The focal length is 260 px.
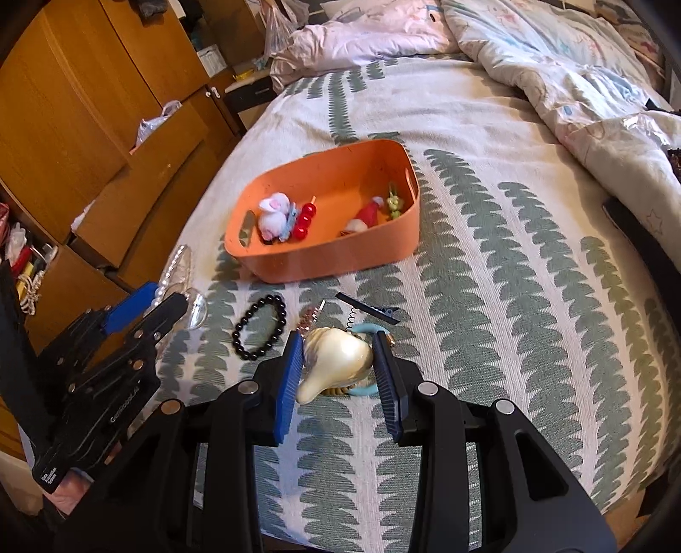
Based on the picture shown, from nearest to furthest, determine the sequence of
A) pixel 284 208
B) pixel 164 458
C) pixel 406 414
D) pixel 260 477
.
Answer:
pixel 164 458 → pixel 406 414 → pixel 260 477 → pixel 284 208

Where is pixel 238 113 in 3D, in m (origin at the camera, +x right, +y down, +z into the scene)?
(-0.641, -1.050, 1.412)

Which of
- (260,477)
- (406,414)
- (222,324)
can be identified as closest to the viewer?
(406,414)

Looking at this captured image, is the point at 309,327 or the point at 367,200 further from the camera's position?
the point at 367,200

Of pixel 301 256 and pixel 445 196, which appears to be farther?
pixel 445 196

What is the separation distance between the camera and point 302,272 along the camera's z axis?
26.1 cm

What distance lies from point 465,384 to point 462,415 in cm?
13.5

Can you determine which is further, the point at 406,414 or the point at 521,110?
the point at 521,110

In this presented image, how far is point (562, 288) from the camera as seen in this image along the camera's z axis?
176mm

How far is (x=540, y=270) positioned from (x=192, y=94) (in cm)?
169.7

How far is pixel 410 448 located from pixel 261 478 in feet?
0.422

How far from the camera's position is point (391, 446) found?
0.552 ft

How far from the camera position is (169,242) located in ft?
3.155

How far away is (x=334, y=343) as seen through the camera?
0.378 ft

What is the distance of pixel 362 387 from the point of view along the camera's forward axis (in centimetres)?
19.5

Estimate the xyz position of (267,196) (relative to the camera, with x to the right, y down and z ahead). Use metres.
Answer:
(-0.092, -0.103, 0.337)

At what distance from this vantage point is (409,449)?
16.2cm

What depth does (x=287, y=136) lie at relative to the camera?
491mm

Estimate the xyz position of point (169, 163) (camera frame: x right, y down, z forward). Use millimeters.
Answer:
(-693, -460, 868)

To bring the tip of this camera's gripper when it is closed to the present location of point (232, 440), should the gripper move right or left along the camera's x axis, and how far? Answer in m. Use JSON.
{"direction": "left", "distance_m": 0.028}

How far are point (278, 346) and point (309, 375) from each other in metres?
0.145

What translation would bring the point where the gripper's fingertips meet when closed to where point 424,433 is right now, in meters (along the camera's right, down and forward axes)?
(0.025, 0.011, -0.065)

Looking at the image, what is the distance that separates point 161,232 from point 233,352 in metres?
0.923

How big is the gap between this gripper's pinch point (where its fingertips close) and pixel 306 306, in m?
0.142

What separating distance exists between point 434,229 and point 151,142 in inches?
42.40

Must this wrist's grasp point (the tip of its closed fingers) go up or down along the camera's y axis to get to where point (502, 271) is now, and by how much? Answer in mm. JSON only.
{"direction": "up", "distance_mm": 39}

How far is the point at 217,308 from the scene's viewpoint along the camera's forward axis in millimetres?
290
